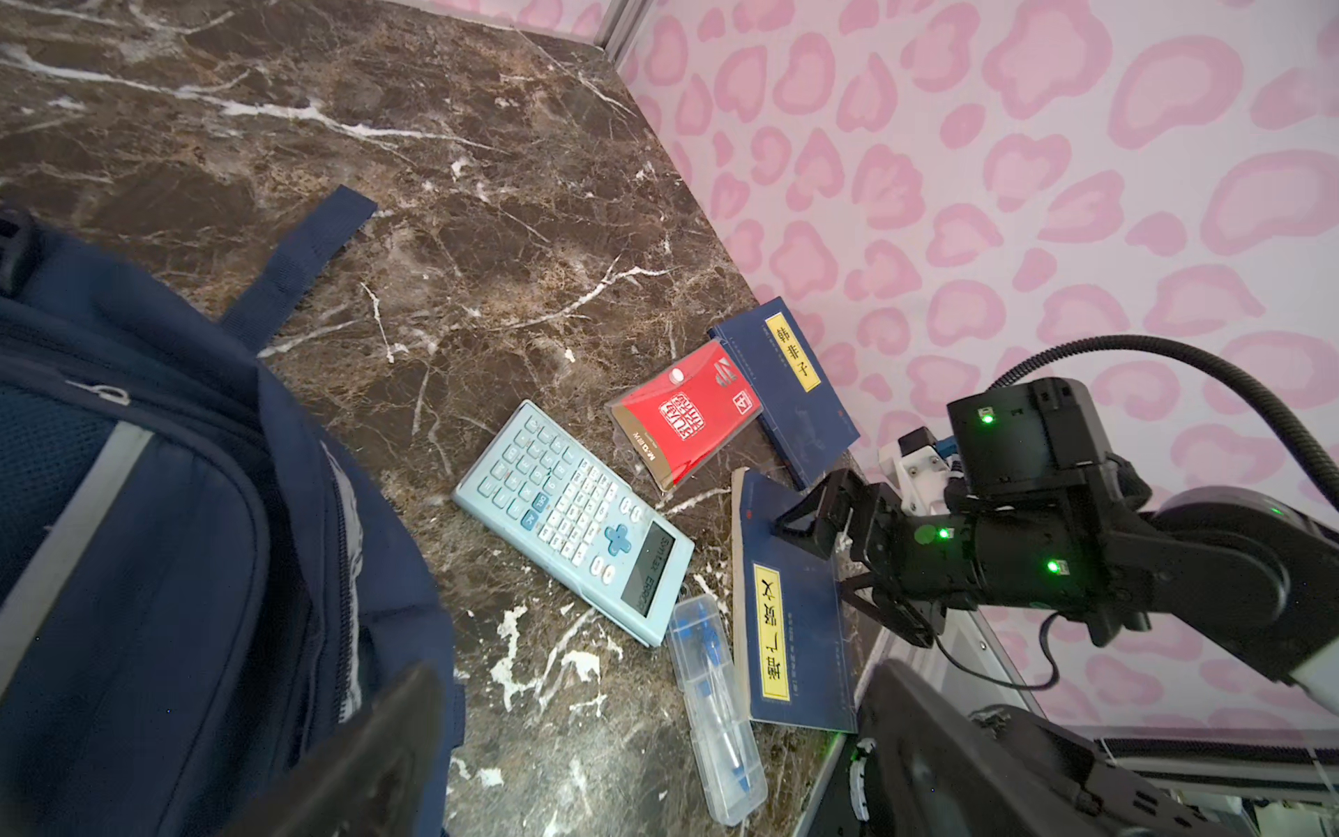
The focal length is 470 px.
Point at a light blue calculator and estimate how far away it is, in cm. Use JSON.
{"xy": [541, 492], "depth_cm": 30.0}
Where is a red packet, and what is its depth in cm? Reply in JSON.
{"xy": [690, 408], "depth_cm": 42.5}
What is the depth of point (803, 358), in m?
0.552
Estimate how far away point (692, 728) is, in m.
0.315
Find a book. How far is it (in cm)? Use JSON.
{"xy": [792, 669], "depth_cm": 37.3}
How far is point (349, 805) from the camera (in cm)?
6.7
